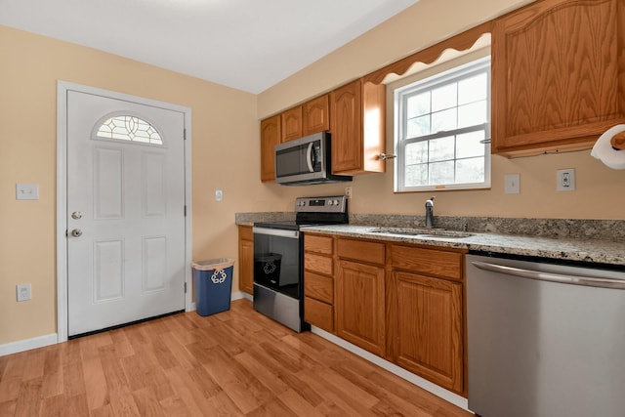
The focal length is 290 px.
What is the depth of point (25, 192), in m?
2.231
